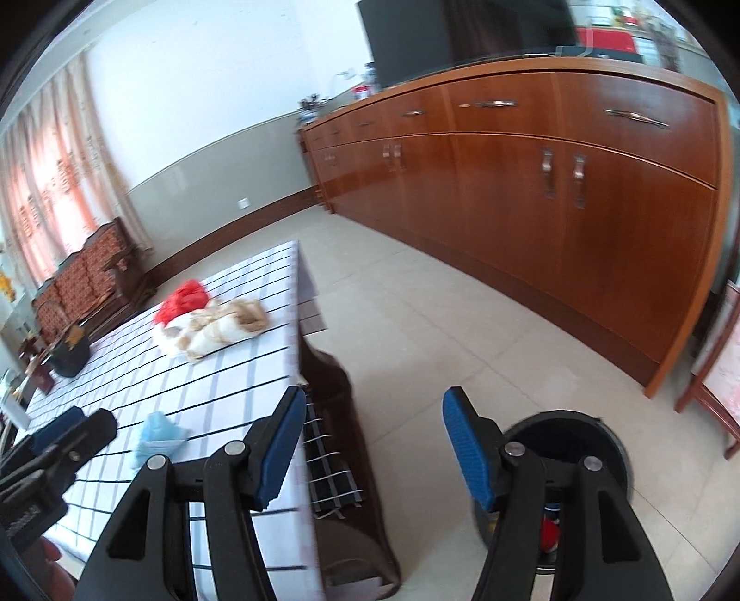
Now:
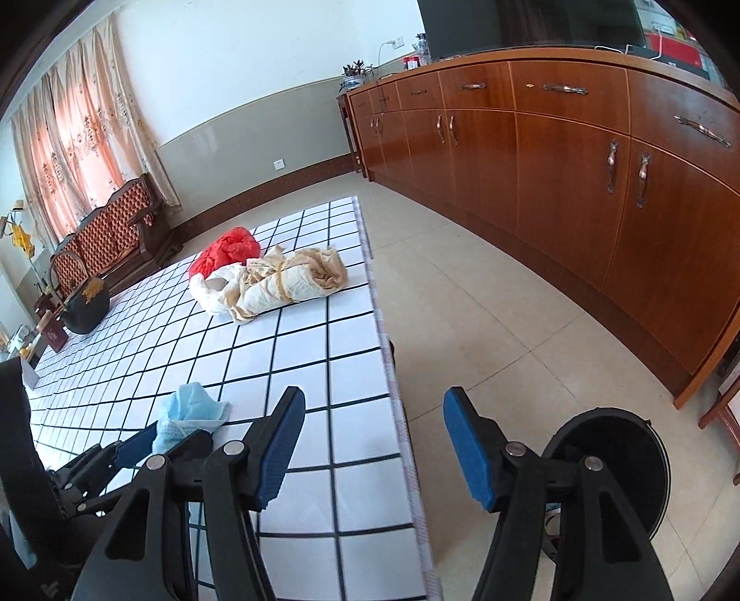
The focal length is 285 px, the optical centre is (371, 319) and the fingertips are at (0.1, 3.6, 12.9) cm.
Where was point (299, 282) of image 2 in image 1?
[230, 328]
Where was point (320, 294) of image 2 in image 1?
[247, 336]
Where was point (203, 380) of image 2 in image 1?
[165, 409]
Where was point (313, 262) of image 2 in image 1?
[240, 311]
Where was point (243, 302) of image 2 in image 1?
[193, 346]
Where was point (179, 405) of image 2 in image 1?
[147, 430]
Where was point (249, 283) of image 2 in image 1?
[196, 330]
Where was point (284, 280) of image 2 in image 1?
[220, 326]
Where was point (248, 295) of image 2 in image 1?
[196, 340]
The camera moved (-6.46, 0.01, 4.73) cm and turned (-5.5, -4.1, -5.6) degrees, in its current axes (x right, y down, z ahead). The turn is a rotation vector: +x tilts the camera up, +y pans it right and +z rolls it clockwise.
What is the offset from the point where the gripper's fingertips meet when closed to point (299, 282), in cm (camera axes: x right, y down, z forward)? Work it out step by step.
In image 1: (230, 328)
Lens distortion: too large to triangulate
Depth by eye ≈ 22.4 cm
Right of the camera ≈ -5.9 cm
Down from the camera ≈ -3.0 cm
From the fingertips = (right, down, depth) − fingertips = (-5.9, -3.0, 22.4) − (0.1, 3.6, 12.9) = (-6.0, -6.6, 9.5) cm
Would the fingertips close on that exact spot? no
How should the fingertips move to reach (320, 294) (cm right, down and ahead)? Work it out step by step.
In image 1: (247, 336)
Lens distortion: too large to triangulate
Depth by eye ≈ 23.6 cm
Right of the camera = (x − centre x) × depth / focal length = (320 − 371) × 23.6 / 285 = -4.2 cm
Down from the camera = (y − centre y) × depth / focal length = (294 − 319) × 23.6 / 285 = -2.1 cm
From the fingertips = (right, down, depth) − fingertips = (-4.2, -2.1, 23.6) − (0.1, 3.6, 12.9) = (-4.3, -5.7, 10.7) cm
Would the fingertips close on that exact spot? no
